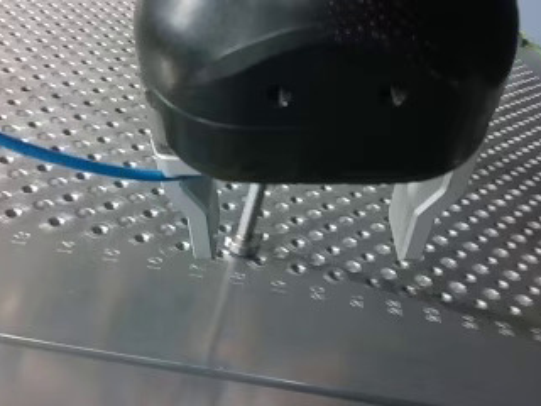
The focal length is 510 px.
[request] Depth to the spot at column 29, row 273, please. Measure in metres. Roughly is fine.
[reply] 0.22
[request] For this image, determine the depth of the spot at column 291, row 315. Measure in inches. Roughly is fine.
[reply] 9
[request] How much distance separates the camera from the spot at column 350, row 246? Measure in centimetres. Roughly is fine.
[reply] 29
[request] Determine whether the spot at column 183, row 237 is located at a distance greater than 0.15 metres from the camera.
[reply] Yes.
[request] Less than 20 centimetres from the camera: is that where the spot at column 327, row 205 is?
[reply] No.
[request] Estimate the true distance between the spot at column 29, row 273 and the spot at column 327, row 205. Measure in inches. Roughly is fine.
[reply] 7
